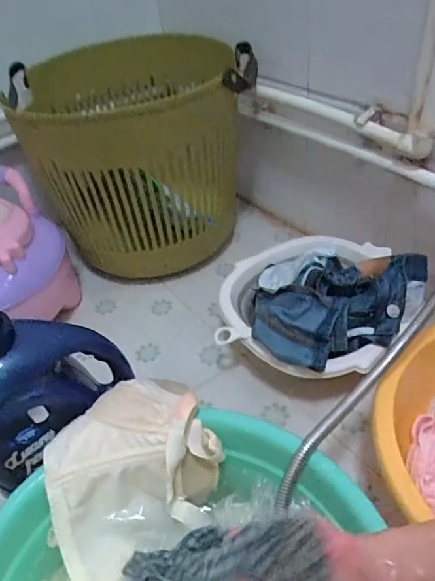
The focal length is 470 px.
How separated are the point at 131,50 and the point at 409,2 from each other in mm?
554

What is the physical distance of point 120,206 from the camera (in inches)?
30.11

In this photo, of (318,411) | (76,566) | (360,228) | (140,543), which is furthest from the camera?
(360,228)

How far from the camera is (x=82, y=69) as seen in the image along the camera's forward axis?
35.96 inches

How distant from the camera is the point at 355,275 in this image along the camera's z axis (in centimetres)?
63.0

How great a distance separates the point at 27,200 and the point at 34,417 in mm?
476

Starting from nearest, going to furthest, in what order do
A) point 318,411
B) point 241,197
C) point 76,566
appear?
point 76,566, point 318,411, point 241,197

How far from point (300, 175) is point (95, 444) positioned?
59.9cm

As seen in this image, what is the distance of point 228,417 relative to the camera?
49.7 cm

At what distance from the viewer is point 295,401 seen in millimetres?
678

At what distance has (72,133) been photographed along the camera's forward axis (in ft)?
2.221

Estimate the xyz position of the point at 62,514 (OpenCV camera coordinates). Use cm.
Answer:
(-15.2, 21.9, 46.0)

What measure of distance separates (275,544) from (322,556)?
1.37 inches

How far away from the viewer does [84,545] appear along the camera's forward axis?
18.43 inches

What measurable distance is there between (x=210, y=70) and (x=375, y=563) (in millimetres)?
896

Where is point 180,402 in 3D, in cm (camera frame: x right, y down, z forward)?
(-3.8, 11.5, 48.4)

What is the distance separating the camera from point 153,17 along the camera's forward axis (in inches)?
39.49

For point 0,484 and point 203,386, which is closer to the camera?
point 0,484

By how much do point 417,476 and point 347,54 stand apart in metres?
0.595

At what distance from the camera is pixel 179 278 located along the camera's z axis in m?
0.905

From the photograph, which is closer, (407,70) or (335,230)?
(407,70)

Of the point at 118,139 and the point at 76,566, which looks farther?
the point at 118,139

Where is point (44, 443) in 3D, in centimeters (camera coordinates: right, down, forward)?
(-19.2, 16.9, 51.8)
